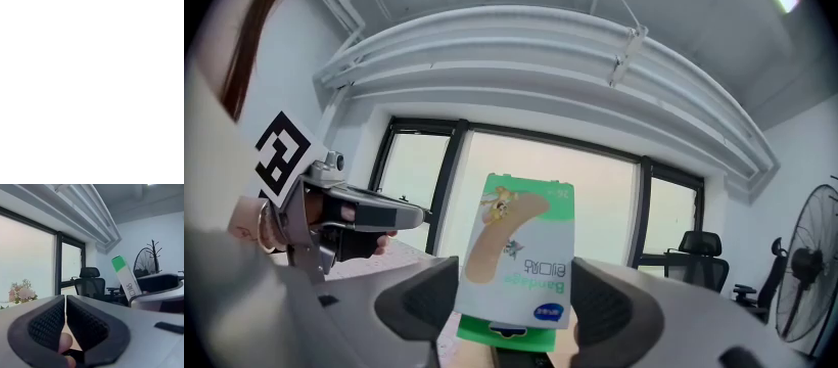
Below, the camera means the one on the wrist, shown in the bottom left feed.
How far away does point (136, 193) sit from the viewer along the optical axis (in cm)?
238.1

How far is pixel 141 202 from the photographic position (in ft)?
8.891

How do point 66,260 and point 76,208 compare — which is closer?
point 76,208

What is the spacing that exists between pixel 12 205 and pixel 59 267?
1124mm

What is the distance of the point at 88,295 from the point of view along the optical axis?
1.679 m

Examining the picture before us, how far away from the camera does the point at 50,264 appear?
1.486 m

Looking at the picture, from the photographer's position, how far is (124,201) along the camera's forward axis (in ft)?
9.498

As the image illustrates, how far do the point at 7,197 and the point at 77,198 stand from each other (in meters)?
0.811

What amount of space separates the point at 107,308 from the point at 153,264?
2.841 metres

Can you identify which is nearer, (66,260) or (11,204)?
(11,204)

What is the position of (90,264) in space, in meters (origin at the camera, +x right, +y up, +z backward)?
(-0.035, 0.253, -2.393)

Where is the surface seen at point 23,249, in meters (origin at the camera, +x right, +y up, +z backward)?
(-0.850, 0.301, -1.023)

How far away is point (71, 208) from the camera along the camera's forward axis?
1.205 meters

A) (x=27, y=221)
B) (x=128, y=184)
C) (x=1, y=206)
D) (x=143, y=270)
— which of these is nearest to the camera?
(x=1, y=206)

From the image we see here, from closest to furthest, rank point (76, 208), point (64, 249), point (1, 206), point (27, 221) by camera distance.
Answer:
point (1, 206), point (27, 221), point (76, 208), point (64, 249)

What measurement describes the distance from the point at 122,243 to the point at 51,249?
91.16 inches

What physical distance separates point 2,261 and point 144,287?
1214 millimetres

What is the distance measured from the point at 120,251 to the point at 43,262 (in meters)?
2.423

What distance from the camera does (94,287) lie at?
5.728ft

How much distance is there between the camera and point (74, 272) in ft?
6.892

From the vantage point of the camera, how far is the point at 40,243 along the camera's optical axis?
1258 mm

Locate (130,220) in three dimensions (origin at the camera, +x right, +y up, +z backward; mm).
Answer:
(1338, 1697, -2901)

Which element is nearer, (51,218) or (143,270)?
(51,218)
